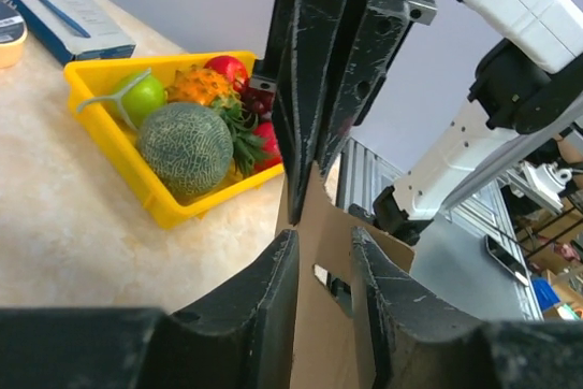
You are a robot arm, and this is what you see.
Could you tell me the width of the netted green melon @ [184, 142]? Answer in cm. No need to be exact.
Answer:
About 10 centimeters across.
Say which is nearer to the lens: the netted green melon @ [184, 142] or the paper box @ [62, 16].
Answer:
The nearer one is the netted green melon.
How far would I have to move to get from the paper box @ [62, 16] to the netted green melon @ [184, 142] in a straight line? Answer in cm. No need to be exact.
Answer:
About 31 centimeters.
